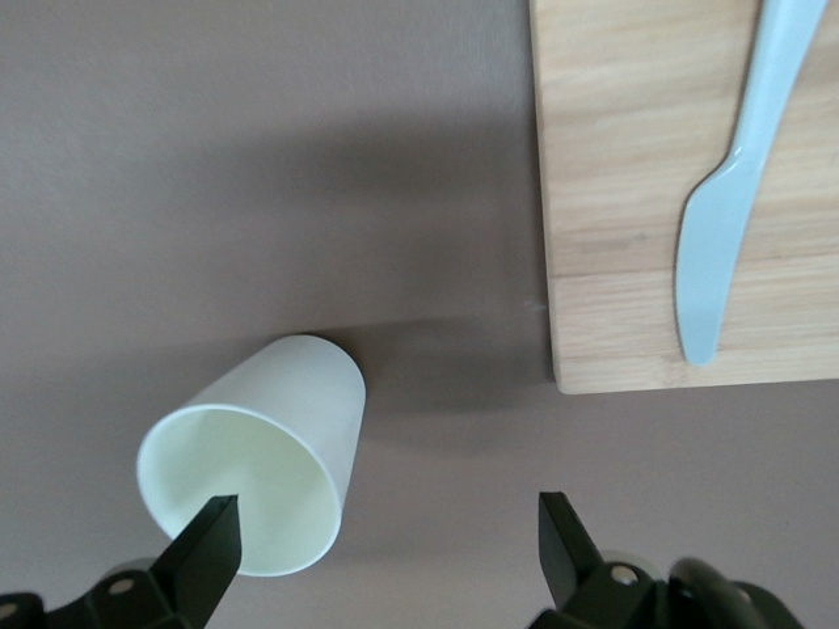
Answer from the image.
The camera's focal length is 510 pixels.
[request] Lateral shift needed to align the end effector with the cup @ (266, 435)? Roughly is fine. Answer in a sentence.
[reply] Seen from the wrist camera, the cup @ (266, 435) is offset from the fingertips by 0.06 meters to the left.
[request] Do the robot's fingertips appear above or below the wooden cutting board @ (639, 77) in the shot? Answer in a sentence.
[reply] In the shot, the robot's fingertips are below the wooden cutting board @ (639, 77).
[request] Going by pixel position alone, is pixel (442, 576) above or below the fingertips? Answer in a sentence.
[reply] In the photo, pixel (442, 576) is below the fingertips.
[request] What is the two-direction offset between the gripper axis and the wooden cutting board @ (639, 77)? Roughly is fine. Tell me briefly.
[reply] Go 0.09 meters to the right and 0.14 meters up.
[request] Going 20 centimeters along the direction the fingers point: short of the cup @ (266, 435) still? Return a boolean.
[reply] False
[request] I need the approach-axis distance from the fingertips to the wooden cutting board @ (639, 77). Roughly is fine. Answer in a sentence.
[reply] The gripper's remaining advance to be level with the wooden cutting board @ (639, 77) is 0.03 meters.
